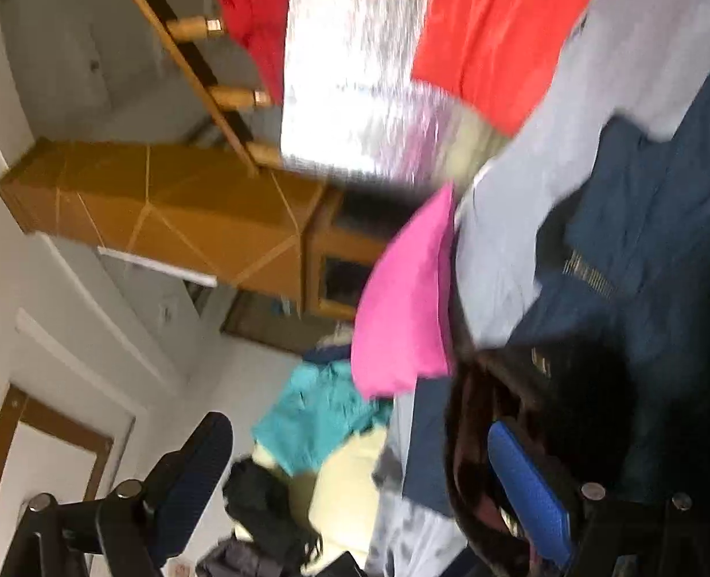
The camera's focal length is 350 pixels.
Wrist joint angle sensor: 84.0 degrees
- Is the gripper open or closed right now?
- The gripper is open, with a wide gap between its fingers.
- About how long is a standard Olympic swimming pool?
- 50 metres
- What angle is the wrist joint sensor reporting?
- 84.0 degrees
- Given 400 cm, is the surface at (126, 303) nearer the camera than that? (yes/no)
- yes
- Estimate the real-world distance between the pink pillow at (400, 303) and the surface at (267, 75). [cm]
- approx 73.6 cm
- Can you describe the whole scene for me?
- This is a sideways view of a cluttered indoor room with pale walls and brown wooden furniture. Clothes and fabrics in several colours are piled around, along with a bright pillow and a shiny silver sheet. Two gripper fingers reach in from the edge of the picture.
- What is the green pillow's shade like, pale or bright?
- The pillow isn't green; it is bright pink.
